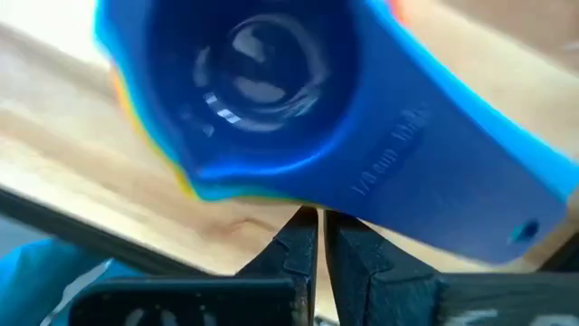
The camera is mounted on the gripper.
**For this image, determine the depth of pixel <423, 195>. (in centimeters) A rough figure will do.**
8 centimeters

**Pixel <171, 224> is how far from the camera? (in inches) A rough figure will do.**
7 inches

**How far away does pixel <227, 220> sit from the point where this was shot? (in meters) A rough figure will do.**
0.17 meters

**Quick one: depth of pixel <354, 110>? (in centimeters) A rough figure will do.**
7 centimeters

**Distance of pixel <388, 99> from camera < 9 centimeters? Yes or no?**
Yes

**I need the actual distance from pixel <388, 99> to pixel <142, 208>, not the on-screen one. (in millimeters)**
155 millimeters

